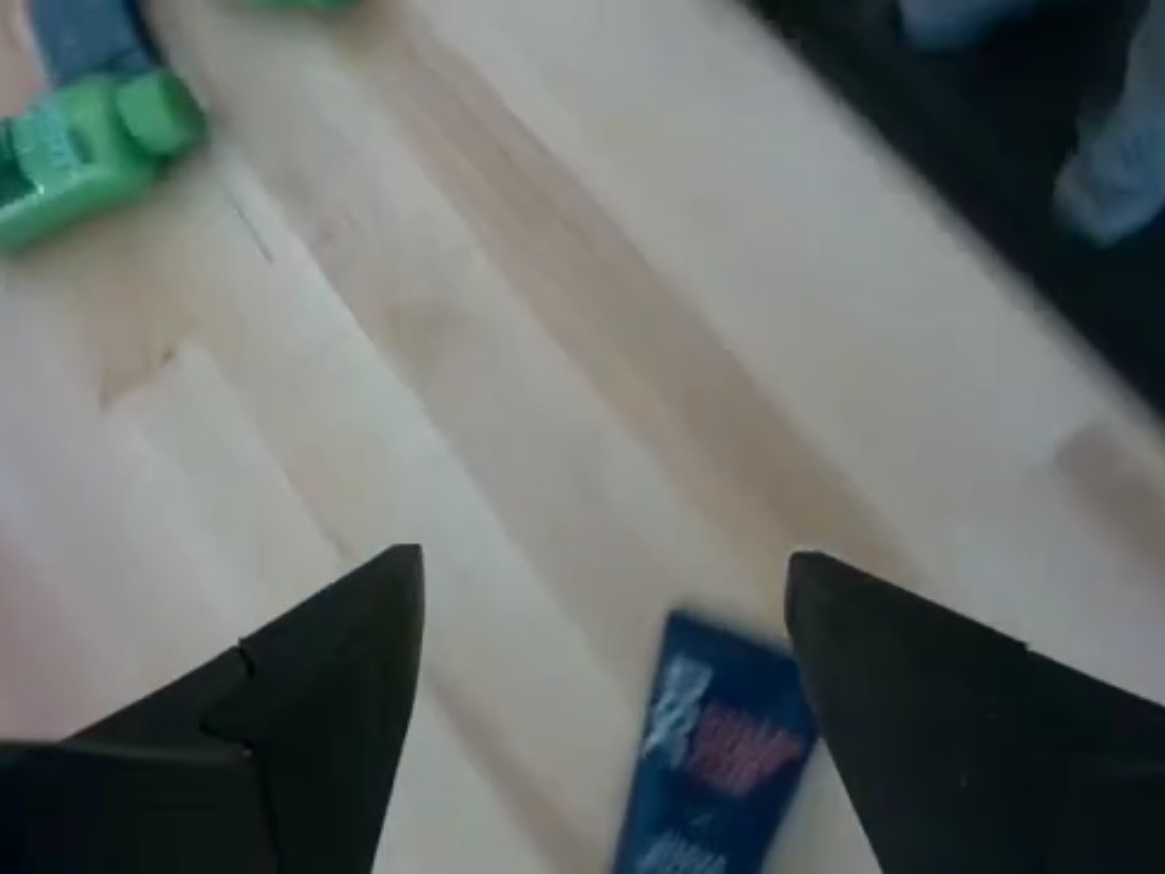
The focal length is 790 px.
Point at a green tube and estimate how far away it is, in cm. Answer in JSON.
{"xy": [61, 161], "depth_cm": 24.2}
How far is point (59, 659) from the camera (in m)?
0.26
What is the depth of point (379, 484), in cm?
23.3
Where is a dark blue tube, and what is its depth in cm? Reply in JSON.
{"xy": [731, 731], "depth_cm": 19.1}
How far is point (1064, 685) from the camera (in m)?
0.07
